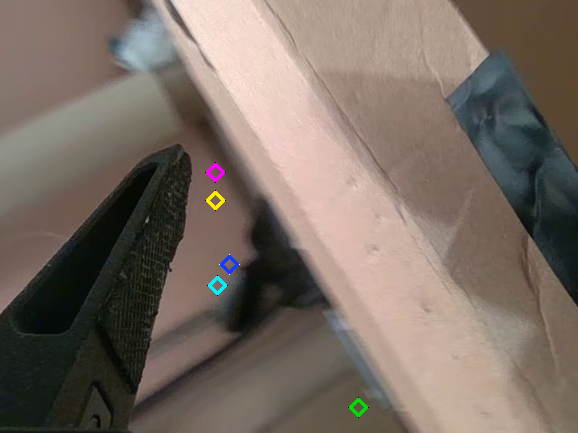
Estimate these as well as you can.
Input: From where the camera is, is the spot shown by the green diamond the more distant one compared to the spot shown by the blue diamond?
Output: No.
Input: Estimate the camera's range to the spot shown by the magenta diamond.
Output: Around 1.57 metres.
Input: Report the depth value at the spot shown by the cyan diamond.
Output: Around 1.50 metres.
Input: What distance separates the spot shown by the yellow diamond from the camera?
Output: Around 1.55 metres.
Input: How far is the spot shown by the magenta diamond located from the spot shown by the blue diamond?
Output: Around 0.25 metres.
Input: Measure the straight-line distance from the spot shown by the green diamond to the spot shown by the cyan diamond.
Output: Around 0.47 metres.
